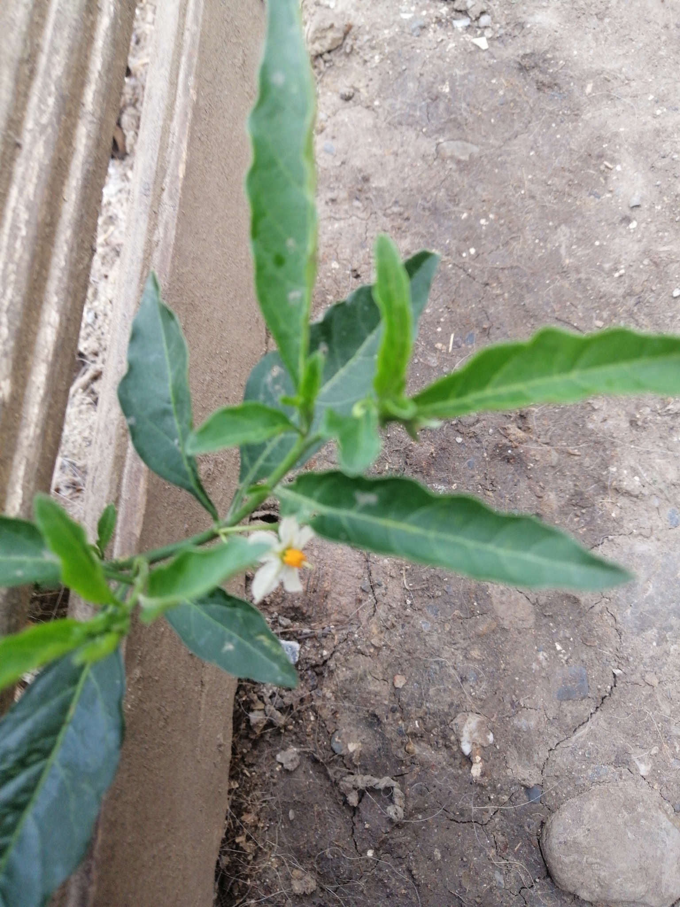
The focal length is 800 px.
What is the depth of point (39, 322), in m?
0.179
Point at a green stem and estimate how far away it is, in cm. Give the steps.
Pixel: (219, 527)
Edge pixels: (118, 581), (321, 438)
Size in the image = √((321 − 118)² + (581 − 438)²) = 248 px
Physical size ≈ 4.4 cm
Distance from the camera = focal length × physical size ÷ size in the image = 800 × 4.4 ÷ 248 = 14.2 cm
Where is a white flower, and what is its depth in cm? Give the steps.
Pixel: (281, 558)
Edge pixels: (256, 604), (295, 520)
Size in the image = √((295 − 256)² + (604 − 520)²) = 93 px
Physical size ≈ 1.8 cm
Distance from the camera = focal length × physical size ÷ size in the image = 800 × 1.8 ÷ 93 = 15.5 cm
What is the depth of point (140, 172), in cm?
22.2
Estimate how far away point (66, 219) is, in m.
0.189
